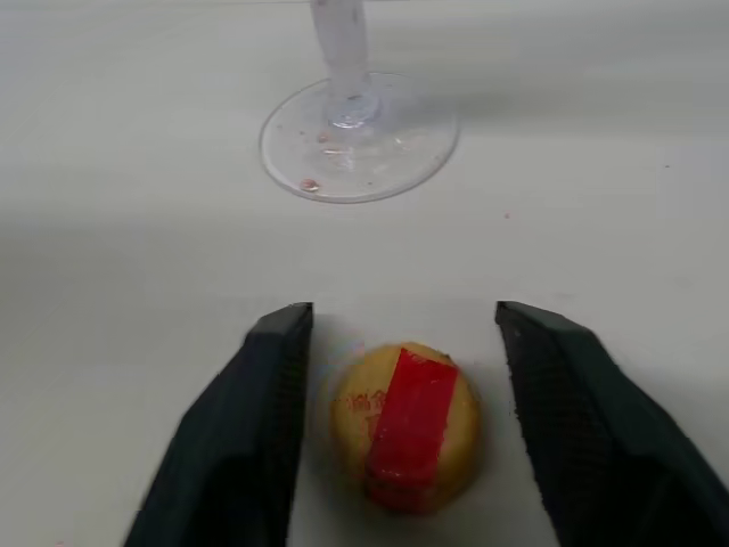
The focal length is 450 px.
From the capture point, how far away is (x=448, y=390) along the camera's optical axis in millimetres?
84

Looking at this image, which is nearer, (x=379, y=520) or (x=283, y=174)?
(x=379, y=520)

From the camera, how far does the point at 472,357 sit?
0.101 metres

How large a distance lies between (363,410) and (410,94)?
0.128 m

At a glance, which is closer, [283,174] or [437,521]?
[437,521]

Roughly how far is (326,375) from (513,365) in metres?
0.041

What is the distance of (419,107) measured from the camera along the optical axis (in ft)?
0.542

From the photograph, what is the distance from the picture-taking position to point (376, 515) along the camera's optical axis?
8.6 cm

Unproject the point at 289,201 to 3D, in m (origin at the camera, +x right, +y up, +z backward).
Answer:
(-0.023, 0.025, -0.148)

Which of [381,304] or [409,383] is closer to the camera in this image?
[409,383]

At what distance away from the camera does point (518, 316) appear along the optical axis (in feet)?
0.280

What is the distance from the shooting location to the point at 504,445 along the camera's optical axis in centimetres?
9.0

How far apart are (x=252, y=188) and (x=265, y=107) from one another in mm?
43

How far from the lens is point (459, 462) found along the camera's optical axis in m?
0.078

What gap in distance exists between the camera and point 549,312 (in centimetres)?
8.6

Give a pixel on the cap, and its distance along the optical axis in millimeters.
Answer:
(406, 424), 81 millimeters

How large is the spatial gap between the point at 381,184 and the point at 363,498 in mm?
95

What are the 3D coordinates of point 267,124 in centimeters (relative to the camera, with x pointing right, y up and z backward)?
(-3.5, 5.7, -17.0)
